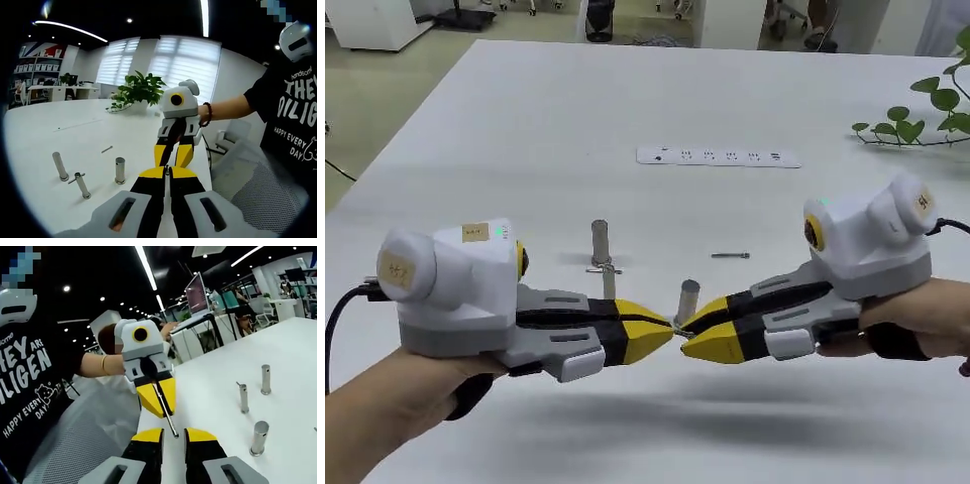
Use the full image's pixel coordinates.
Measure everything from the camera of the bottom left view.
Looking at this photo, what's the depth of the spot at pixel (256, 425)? Around 10 centimeters
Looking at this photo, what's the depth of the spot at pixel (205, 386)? Around 34 centimeters
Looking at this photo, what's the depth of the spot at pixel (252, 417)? Around 17 centimeters
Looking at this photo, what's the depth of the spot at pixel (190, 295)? Around 77 centimeters
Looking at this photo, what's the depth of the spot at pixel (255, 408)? Around 18 centimeters
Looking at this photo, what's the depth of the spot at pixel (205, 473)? Around 4 centimeters
